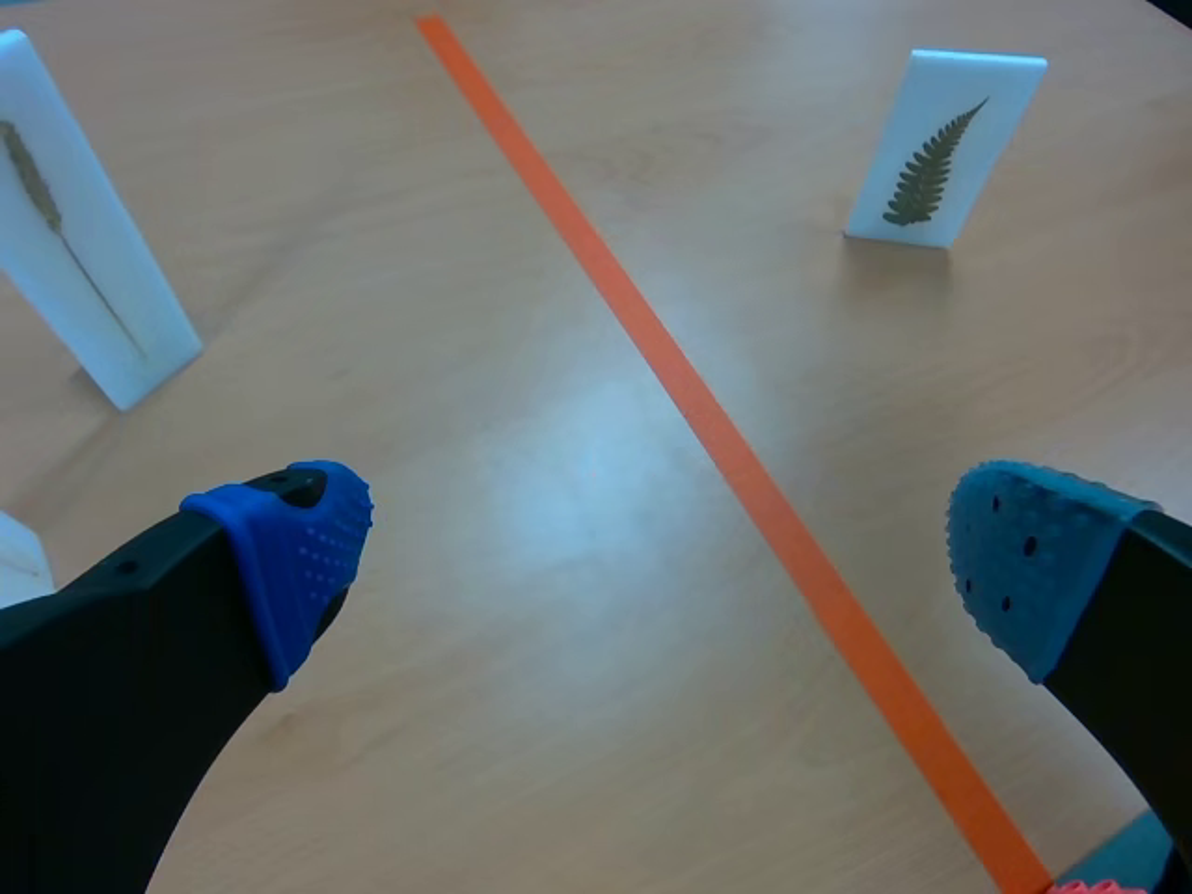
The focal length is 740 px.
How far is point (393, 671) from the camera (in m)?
0.28
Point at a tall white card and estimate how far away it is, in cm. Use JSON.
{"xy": [961, 103], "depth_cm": 36.4}
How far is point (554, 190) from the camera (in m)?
0.42
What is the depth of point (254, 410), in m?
0.33
